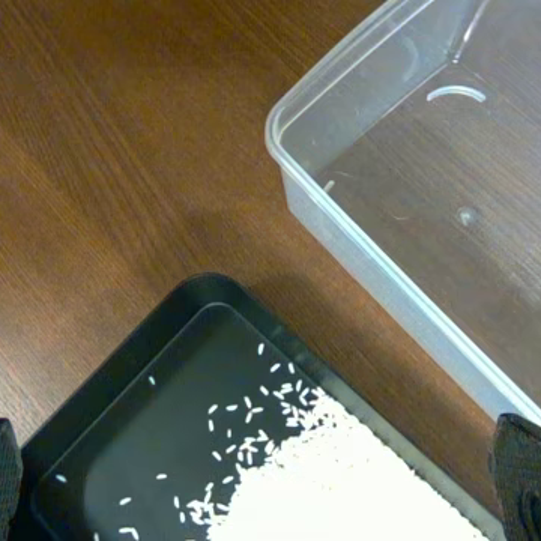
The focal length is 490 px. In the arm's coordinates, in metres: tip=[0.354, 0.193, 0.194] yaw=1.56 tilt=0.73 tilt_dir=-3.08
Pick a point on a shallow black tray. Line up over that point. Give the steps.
Shallow black tray: pixel (128, 433)
Spot straight below the gripper: (276, 418)
Offset right in the picture ≈ -0.088 m
Offset up in the picture ≈ -0.010 m
Picture right, in the arm's axes = (cos(yaw), sin(yaw)) = (cos(1.56), sin(1.56)) = (0.011, 1.000)
Picture up, in the arm's axes = (-sin(yaw), cos(yaw)) = (-1.000, 0.011)
Move = offset right × picture right + offset up × picture up = -0.088 × (0.011, 1.000) + (-0.010) × (-1.000, 0.011) = (0.009, -0.088) m
Goal = tip + move = (0.354, 0.193) + (0.009, -0.088) = (0.363, 0.105) m
Length of the move = √(0.009² + (-0.088)²) = 0.088 m
Already lined up (within 0.02 m)? 0.088 ≥ 0.02, so no
